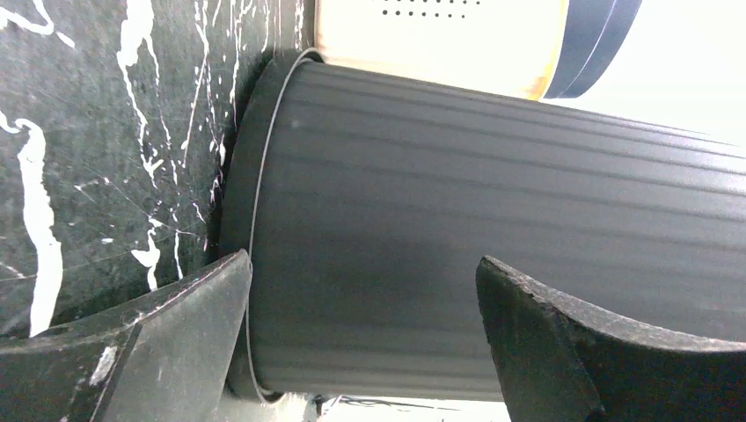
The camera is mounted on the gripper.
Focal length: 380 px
the ribbed container at (426, 176) distance from fingertips ... 5.4cm
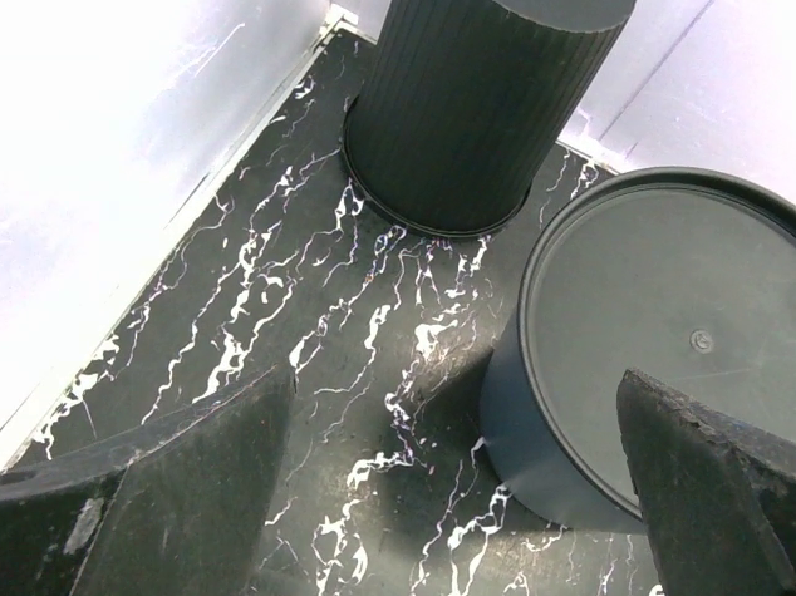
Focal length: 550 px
the large container at (487, 63) distance from fingertips ... 34.2cm
